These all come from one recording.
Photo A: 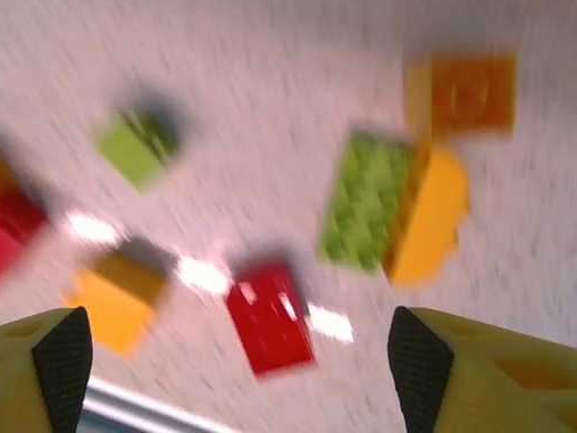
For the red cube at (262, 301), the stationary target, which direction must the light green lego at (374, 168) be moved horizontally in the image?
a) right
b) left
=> b)
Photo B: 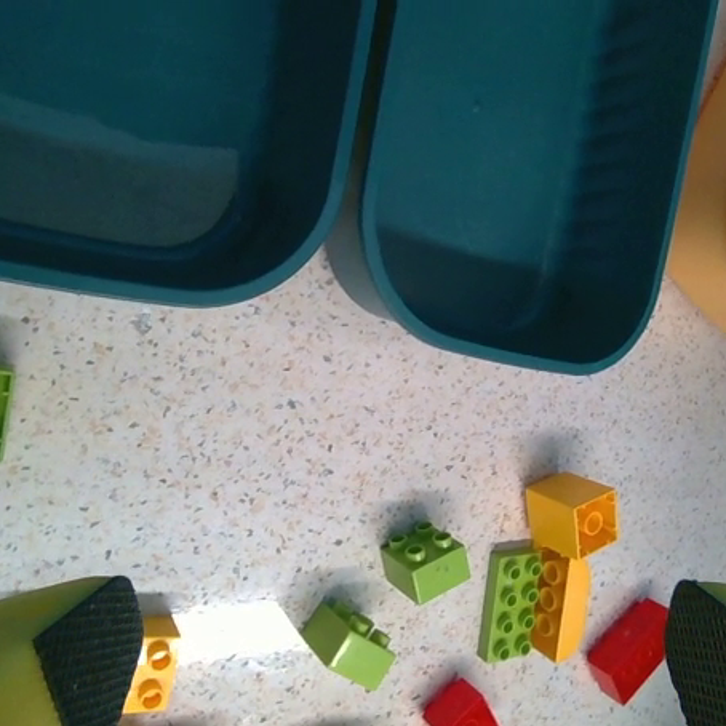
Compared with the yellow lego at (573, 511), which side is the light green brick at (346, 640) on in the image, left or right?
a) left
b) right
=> a)
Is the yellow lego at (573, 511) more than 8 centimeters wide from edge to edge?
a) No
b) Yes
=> a)
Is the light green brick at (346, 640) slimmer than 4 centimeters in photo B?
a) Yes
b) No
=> a)
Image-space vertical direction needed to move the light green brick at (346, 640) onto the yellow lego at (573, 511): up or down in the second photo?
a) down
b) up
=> b)
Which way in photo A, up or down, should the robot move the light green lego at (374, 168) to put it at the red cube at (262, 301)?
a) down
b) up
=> a)
